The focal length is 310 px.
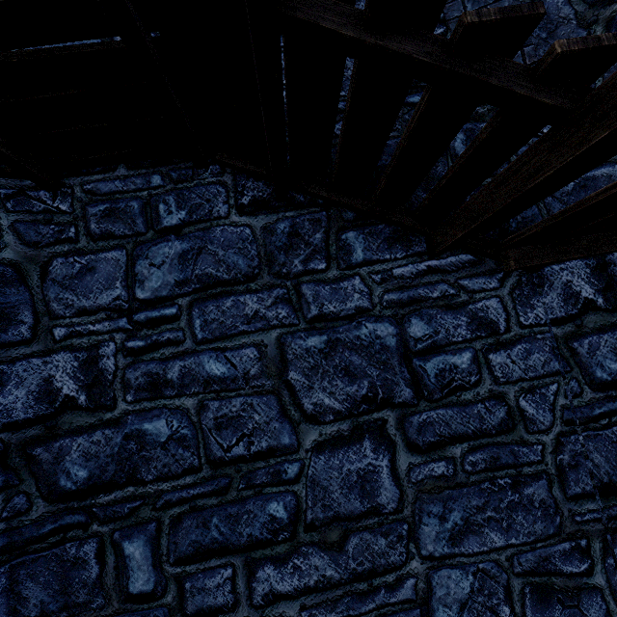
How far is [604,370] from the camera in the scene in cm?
275

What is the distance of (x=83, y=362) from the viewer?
262cm

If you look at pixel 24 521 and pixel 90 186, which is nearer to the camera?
pixel 24 521

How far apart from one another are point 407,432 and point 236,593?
6.09ft

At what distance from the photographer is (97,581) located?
2414 mm

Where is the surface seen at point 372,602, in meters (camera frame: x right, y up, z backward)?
(0.51, -2.34, -2.46)

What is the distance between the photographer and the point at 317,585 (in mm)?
2459

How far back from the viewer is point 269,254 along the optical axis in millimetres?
2797

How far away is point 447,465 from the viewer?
8.55ft

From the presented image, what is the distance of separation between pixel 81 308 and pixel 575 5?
18.4 feet

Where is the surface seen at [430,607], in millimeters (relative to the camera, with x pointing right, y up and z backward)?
(974, -2390, -2463)

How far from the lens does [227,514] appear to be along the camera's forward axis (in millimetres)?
2506

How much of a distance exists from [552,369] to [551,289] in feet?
2.38

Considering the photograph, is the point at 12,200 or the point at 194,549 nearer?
the point at 194,549

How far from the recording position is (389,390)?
2.67 metres

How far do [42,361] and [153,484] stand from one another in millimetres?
1396

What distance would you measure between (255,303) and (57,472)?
6.91 feet

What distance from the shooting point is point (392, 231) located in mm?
2861

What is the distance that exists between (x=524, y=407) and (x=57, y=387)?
4004 millimetres

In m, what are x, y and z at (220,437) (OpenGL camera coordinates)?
(-0.74, -1.08, -2.58)

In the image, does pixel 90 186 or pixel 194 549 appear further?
pixel 90 186
